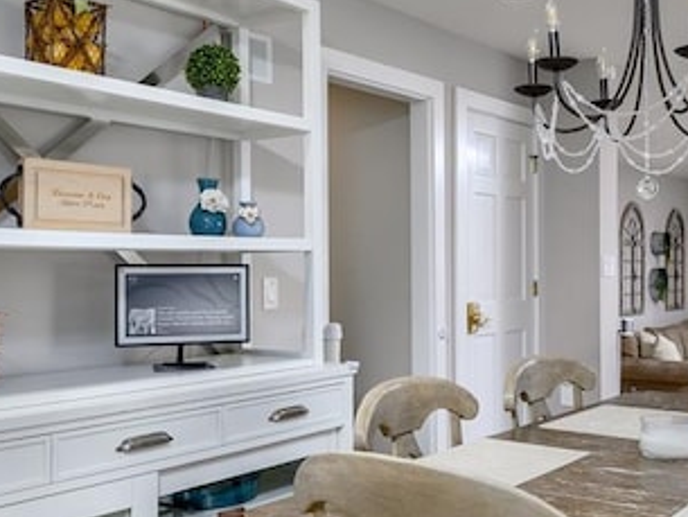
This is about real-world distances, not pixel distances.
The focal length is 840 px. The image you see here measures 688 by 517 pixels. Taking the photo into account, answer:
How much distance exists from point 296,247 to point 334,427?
2.12ft

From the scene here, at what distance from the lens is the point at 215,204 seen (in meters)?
2.86

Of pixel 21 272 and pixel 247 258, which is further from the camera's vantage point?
pixel 247 258

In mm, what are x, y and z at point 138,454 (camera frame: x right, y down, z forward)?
(-548, 533, 2403)

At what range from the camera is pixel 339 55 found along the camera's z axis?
359 cm

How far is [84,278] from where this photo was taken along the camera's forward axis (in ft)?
9.19

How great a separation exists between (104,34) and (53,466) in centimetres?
129

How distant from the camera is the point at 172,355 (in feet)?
10.1

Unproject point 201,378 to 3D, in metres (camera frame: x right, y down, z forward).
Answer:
(-0.42, 0.36, 2.65)

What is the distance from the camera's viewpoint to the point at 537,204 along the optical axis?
482cm

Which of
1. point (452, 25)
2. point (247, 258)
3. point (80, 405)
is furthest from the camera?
point (452, 25)

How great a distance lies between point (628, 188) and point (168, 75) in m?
6.96

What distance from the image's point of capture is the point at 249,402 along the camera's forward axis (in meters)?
2.70

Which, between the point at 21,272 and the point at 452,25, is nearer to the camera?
the point at 21,272

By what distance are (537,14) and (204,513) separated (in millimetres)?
2619

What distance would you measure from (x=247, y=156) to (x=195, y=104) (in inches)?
21.9

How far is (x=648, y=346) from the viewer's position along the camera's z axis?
704 cm

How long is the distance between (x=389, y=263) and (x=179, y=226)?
59.1 inches

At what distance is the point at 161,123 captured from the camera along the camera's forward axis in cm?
293

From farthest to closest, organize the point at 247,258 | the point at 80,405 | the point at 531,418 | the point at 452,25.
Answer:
1. the point at 452,25
2. the point at 247,258
3. the point at 531,418
4. the point at 80,405

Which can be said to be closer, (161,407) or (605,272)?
(161,407)

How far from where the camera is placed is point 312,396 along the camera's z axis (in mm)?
2919

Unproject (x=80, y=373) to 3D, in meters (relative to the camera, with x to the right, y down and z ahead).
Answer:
(-0.78, 0.35, 2.69)
